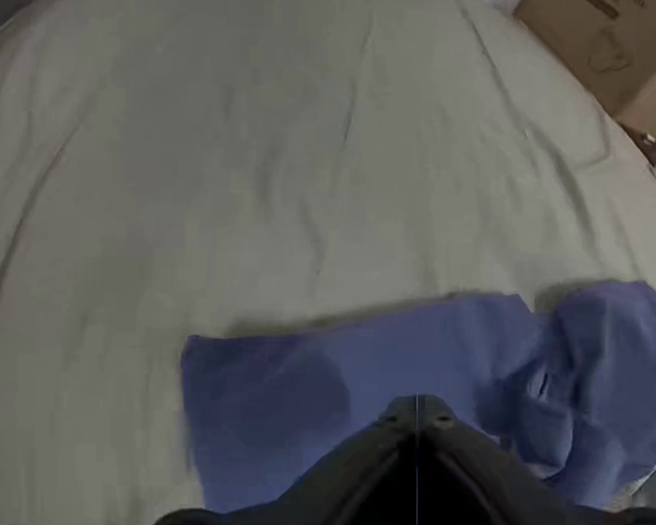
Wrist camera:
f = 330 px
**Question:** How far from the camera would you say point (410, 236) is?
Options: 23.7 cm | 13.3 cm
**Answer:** 23.7 cm

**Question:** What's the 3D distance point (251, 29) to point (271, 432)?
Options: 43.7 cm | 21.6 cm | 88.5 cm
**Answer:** 43.7 cm

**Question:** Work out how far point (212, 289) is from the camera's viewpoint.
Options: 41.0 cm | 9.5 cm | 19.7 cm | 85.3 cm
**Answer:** 19.7 cm

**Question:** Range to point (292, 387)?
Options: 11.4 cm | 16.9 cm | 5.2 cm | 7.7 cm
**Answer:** 16.9 cm

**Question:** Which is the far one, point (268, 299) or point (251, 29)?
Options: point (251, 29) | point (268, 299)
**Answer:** point (251, 29)

